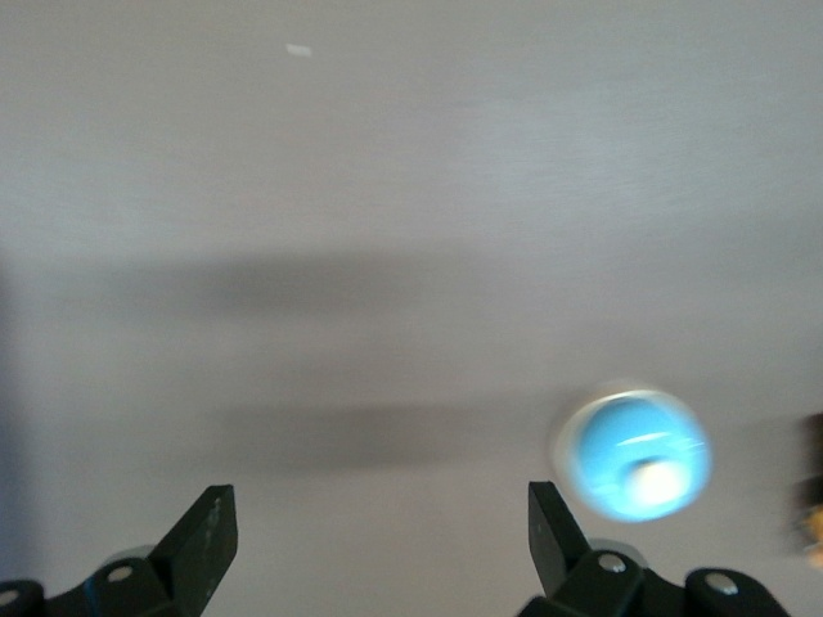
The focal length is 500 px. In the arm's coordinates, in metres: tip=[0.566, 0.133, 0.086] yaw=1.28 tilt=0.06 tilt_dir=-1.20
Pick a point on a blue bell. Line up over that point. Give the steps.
Blue bell: pixel (635, 459)
Going straight down, the gripper lands at: (399, 402)
Gap right in the picture ~ 0.103 m
Gap up in the picture ~ -0.014 m
Picture right, in the arm's axes = (cos(yaw), sin(yaw)) = (cos(1.28), sin(1.28)) = (0.287, 0.958)
Picture up, in the arm's axes = (-sin(yaw), cos(yaw)) = (-0.958, 0.287)
Move = gap right * picture right + gap up * picture up = 0.103 * (0.287, 0.958) + (-0.014) * (-0.958, 0.287) = (0.043, 0.095) m
New position = tip + move = (0.566, 0.133) + (0.043, 0.095) = (0.609, 0.228) m
Distance to move = sqrt(0.043**2 + 0.095**2) = 0.104 m
Lined up before the move (within 0.02 m)? 0.104 >= 0.02, so no
